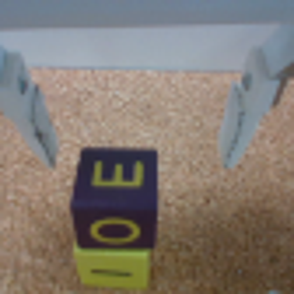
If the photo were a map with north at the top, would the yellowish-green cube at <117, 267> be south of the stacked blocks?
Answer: yes
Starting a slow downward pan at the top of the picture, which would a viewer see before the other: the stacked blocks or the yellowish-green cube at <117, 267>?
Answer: the stacked blocks
